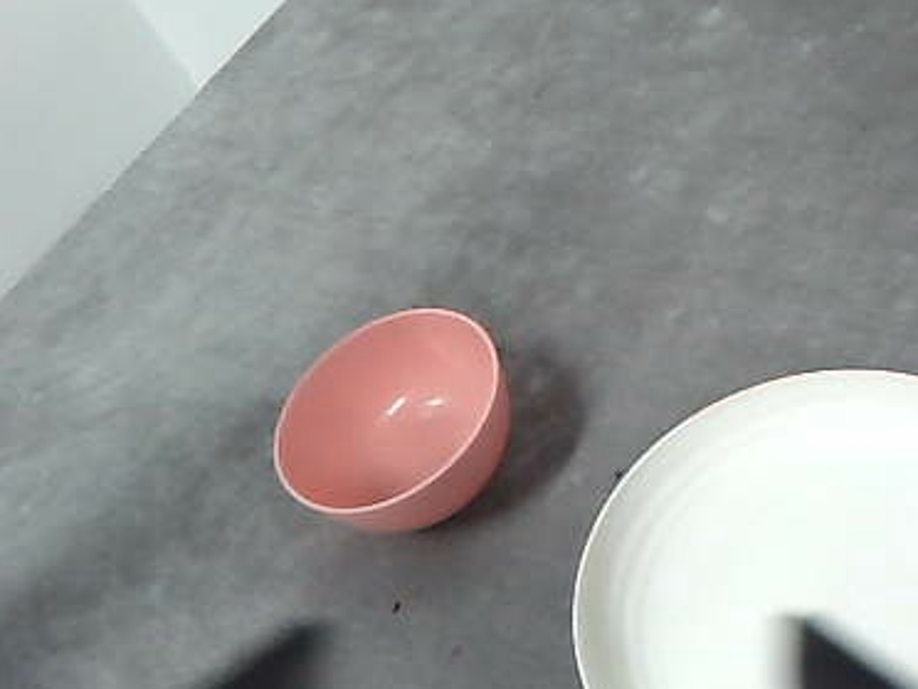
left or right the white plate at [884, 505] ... right
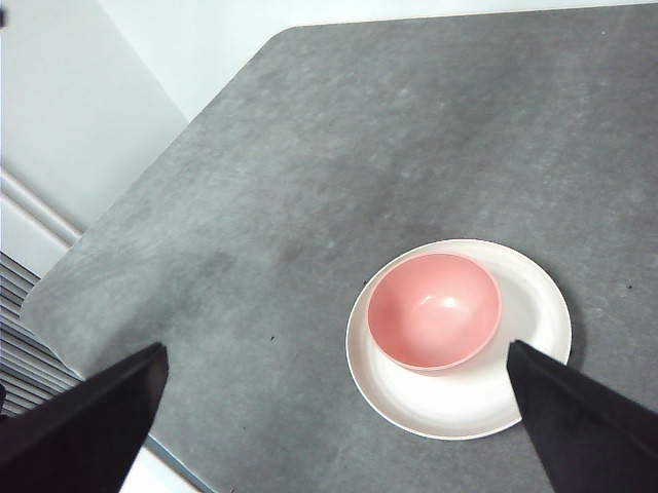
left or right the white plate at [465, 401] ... right
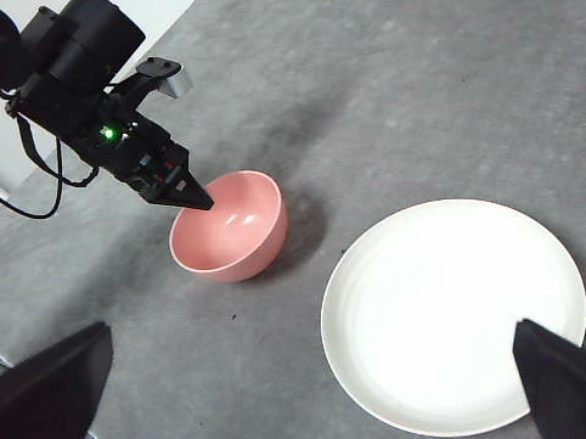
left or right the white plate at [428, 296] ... right
